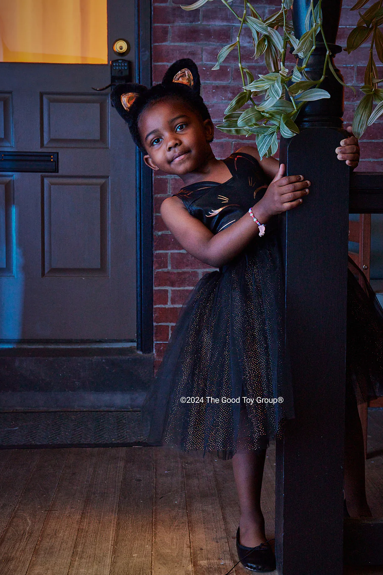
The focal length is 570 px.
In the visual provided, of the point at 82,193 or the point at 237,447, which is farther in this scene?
the point at 82,193

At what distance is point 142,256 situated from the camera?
265 cm

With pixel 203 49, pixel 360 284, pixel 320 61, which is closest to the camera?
pixel 320 61

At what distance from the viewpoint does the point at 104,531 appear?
59.1 inches

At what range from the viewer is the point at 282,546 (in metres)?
1.21

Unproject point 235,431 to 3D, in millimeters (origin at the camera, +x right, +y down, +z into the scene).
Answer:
(89, 294, 1171)

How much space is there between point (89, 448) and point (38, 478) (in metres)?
0.27

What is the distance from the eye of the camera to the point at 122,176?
2.69 meters

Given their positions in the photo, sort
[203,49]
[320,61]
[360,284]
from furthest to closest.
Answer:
[203,49], [360,284], [320,61]

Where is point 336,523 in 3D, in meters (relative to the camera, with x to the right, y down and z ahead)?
(0.31, 0.50, 1.20)

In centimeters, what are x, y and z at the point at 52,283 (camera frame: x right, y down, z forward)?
(-66, -2, 274)

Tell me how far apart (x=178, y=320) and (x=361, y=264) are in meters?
0.87

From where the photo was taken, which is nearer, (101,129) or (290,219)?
(290,219)

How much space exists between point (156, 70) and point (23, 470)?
1710mm

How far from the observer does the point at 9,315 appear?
8.97 feet

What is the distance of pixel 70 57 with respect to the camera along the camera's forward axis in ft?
8.72

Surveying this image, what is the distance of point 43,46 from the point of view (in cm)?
266

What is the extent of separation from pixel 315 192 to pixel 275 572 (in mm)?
850

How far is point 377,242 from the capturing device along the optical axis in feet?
8.20

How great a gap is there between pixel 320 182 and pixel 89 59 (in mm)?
1867

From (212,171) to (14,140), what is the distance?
1523 mm

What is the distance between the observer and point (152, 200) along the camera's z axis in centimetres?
259
